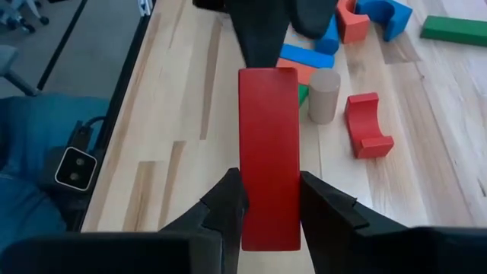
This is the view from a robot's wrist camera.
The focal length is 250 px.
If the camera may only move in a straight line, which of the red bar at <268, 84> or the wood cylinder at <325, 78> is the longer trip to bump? the wood cylinder
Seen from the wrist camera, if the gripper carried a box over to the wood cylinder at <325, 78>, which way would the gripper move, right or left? right
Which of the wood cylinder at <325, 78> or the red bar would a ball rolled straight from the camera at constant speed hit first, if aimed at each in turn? the red bar
